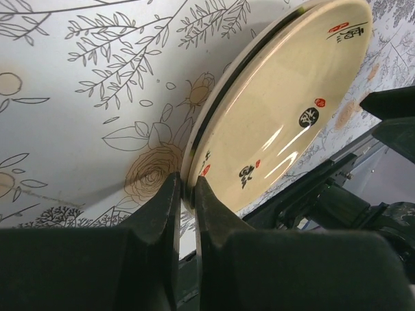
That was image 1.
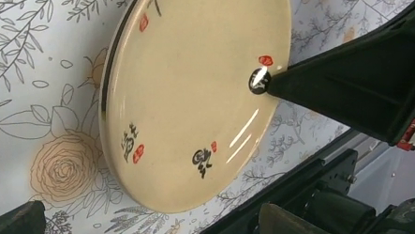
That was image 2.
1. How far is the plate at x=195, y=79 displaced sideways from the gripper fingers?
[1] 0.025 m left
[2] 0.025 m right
[2] 0.025 m right
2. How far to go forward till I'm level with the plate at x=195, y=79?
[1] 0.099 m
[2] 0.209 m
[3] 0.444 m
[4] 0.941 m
[1] 0.099 m
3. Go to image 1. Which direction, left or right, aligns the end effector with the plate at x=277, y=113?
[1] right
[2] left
[1] right
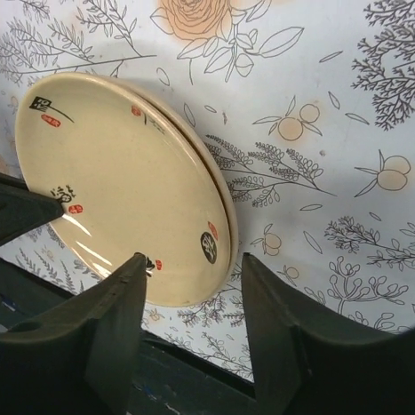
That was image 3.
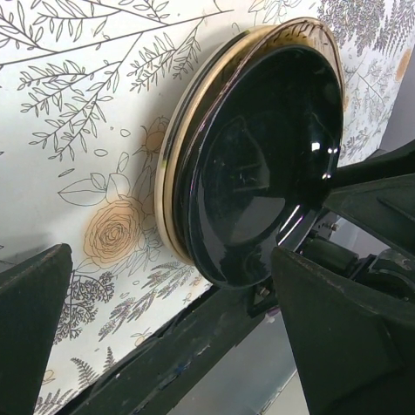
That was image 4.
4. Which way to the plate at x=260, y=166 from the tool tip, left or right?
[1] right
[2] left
[1] right
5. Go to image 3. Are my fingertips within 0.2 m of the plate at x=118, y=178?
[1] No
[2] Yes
[2] Yes
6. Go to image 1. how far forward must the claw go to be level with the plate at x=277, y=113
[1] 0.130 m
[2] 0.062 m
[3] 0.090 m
[2] 0.062 m
